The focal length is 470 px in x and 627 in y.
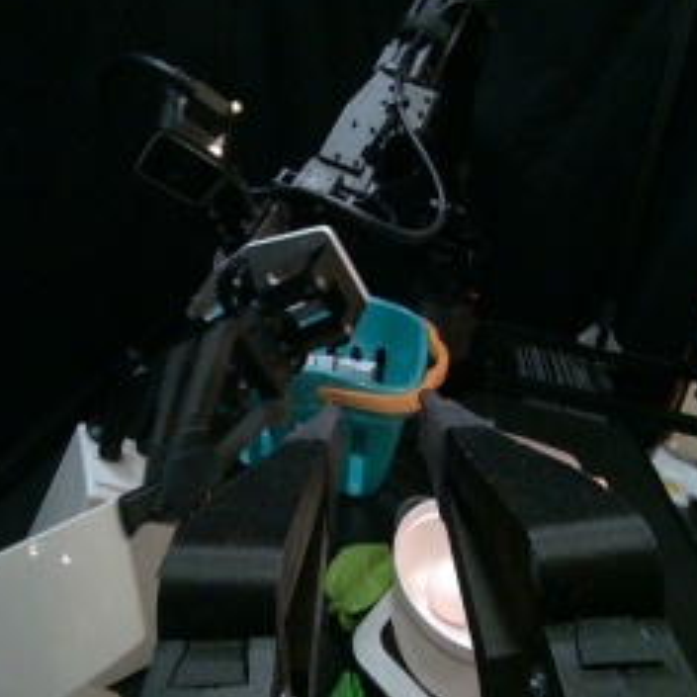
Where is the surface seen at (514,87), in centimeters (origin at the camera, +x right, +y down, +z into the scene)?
(28.3, -33.4, 78.0)

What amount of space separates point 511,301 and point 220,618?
889mm

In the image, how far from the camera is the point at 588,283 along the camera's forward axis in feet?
2.818

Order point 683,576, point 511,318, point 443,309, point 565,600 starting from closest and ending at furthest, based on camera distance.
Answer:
point 565,600, point 683,576, point 443,309, point 511,318

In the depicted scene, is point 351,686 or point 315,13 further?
point 315,13

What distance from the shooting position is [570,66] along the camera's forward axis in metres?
0.761

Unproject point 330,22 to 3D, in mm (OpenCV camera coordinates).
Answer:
(-31, -423, 797)

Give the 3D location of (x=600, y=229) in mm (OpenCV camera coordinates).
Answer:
(457, -161, 828)

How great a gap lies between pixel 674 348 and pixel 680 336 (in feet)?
0.061

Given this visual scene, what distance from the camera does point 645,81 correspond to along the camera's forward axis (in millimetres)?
750

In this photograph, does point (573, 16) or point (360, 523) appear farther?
point (573, 16)

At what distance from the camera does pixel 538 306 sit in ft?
2.902

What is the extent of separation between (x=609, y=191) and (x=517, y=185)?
6.30 inches

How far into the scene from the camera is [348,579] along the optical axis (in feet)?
1.301

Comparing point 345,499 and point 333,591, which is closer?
point 333,591

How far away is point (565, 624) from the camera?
69 millimetres

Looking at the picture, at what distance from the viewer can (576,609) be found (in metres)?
0.069

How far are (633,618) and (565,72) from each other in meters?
0.854

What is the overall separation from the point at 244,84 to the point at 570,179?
590mm

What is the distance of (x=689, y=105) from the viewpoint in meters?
0.756

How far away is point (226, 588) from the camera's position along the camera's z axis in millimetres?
71

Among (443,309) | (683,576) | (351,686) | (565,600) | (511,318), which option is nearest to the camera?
(565,600)

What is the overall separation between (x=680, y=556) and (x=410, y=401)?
1.114ft
